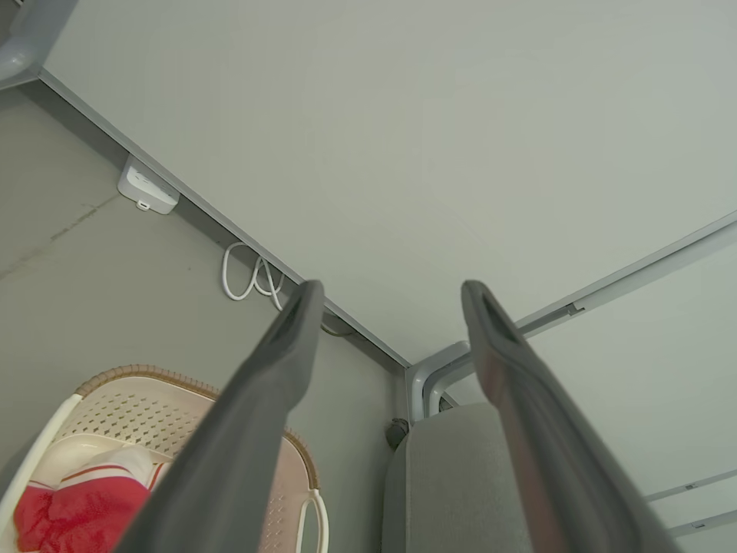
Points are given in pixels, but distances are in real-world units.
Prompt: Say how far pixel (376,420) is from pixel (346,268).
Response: ~0.371 m

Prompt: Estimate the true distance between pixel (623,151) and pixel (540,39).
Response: ~0.240 m

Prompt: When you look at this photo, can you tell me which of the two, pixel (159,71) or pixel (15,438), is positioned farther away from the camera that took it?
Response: pixel (159,71)

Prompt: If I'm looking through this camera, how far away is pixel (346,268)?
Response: ~0.778 m

